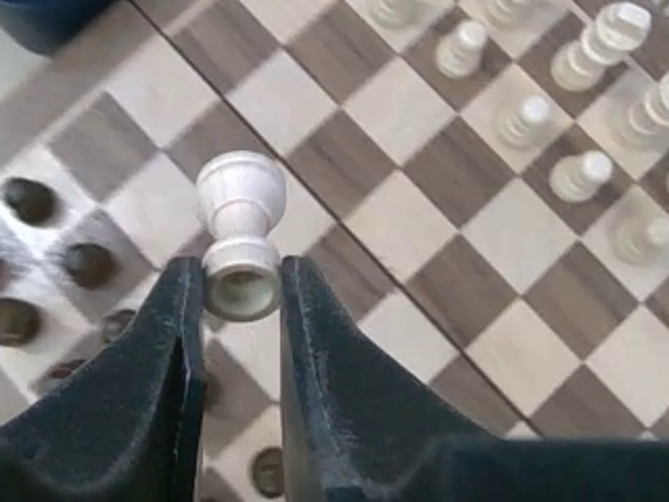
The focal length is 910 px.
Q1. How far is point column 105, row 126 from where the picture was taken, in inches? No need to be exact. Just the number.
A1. 13

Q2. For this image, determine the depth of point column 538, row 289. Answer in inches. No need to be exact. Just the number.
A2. 13

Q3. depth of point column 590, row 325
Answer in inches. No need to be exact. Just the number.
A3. 13

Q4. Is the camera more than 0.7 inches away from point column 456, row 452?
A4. Yes

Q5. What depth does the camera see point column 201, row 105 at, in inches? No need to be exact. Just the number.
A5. 13

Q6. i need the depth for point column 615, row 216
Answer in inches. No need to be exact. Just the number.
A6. 13

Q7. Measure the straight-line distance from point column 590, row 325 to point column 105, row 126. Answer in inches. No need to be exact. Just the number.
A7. 7

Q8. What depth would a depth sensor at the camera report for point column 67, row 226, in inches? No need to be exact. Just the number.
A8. 12

